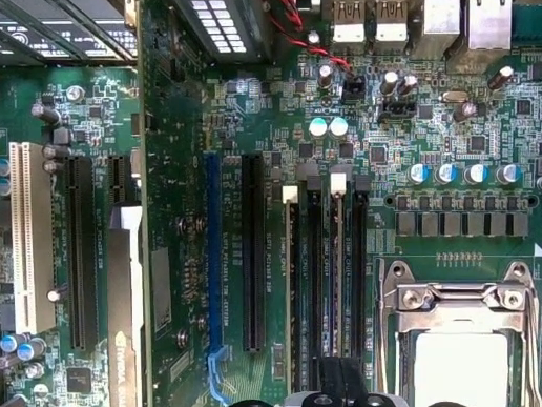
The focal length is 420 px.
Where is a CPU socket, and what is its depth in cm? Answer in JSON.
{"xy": [459, 345], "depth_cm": 18.9}
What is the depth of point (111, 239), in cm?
12.7
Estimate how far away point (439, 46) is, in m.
0.174
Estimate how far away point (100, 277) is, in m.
0.197
